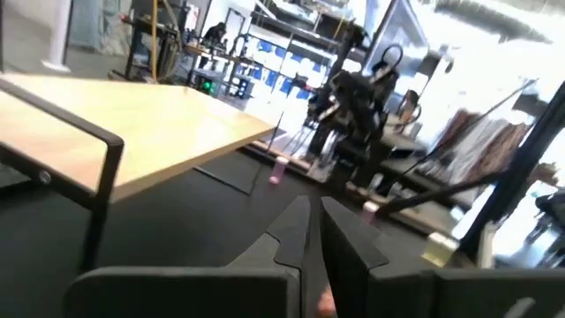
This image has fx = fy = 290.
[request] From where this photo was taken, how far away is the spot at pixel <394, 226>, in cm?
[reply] 71.2 centimetres
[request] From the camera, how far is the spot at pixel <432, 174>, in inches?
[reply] 44.5 inches
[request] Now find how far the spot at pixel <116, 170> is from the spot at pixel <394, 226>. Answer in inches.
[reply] 26.8 inches
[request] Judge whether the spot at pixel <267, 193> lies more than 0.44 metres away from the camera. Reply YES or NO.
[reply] YES
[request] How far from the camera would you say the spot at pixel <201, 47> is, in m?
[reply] 4.304 metres
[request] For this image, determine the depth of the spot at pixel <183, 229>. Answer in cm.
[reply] 39.4 centimetres
